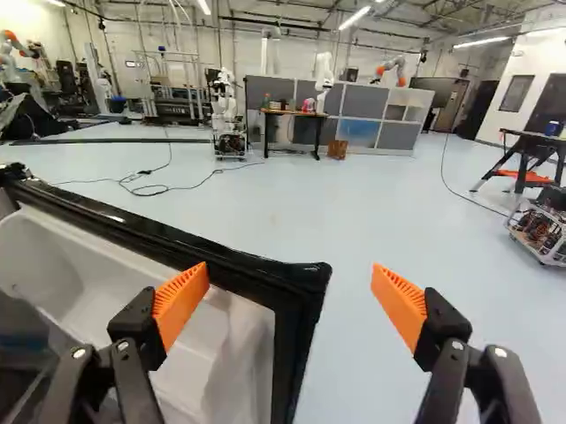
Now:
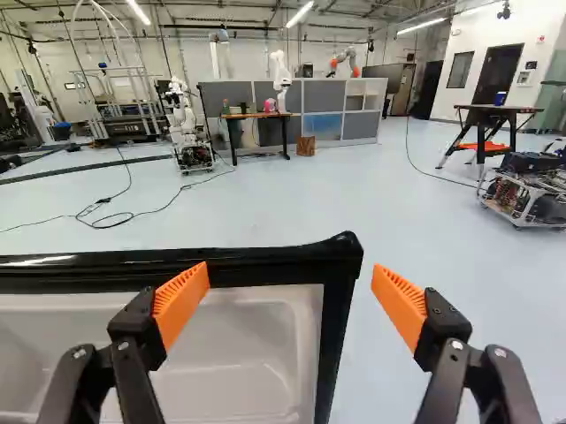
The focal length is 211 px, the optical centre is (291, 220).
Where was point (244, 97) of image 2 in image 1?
[285, 94]
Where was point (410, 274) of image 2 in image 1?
hidden
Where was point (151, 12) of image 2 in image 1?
[213, 3]
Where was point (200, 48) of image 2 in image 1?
[252, 42]
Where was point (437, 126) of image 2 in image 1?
[480, 148]
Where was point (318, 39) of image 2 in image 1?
[369, 44]
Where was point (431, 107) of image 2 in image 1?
[478, 127]
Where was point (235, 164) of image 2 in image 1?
[266, 157]
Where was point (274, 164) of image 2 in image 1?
[303, 162]
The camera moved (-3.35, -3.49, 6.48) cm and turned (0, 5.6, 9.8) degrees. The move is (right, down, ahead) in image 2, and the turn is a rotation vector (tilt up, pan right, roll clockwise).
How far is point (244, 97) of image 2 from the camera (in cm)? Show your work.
Match in image 1: (285, 94)
Lens distortion: small
Without the rotation = (285, 94) rotated by (0, -5.6, -9.8) degrees = (243, 97)
Shift in x = 243 − 244 = -1 px, too small to triangulate
Depth ≈ 331.7 cm
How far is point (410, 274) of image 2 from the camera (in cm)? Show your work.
Match in image 1: hidden, so can't triangulate
Depth ≈ 128.9 cm
